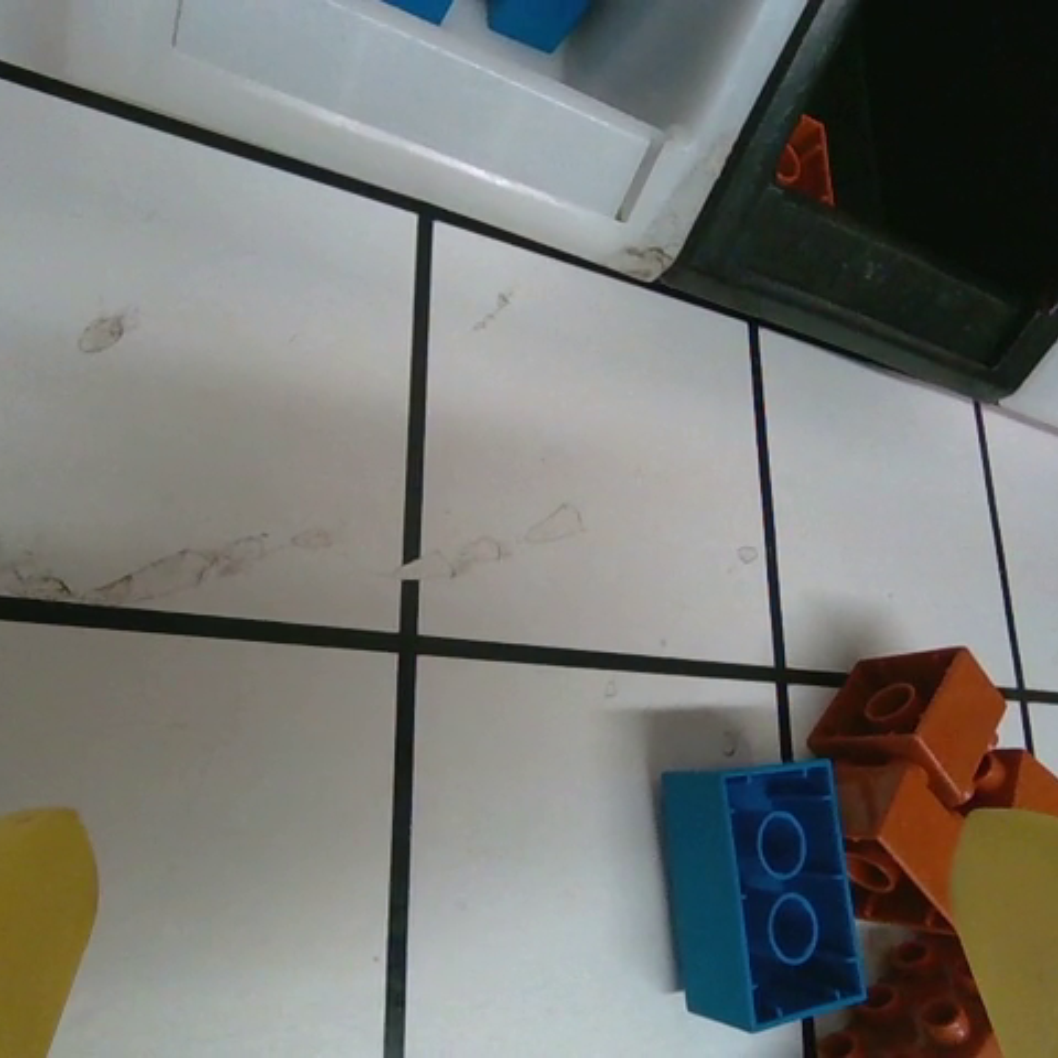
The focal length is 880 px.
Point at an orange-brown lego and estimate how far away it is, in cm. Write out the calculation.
Pixel: (931, 710)
Opposite edges: (844, 684), (990, 741)
Size in pixels = √((990 - 844)² + (741 - 684)²) = 157 px
True size ≈ 3.6 cm
Depth = focal length × true size / size in pixels = 880 × 3.6 / 157 = 20.2 cm
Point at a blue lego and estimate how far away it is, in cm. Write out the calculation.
Pixel: (759, 882)
Opposite edges: (671, 907), (846, 882)
Size in pixels = √((846 - 671)² + (907 - 882)²) = 177 px
True size ≈ 3.6 cm
Depth = focal length × true size / size in pixels = 880 × 3.6 / 177 = 17.9 cm
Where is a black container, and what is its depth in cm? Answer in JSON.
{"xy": [999, 133], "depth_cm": 25.0}
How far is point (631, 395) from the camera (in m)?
0.216
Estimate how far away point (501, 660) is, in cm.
18.1
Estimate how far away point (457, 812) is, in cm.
16.9
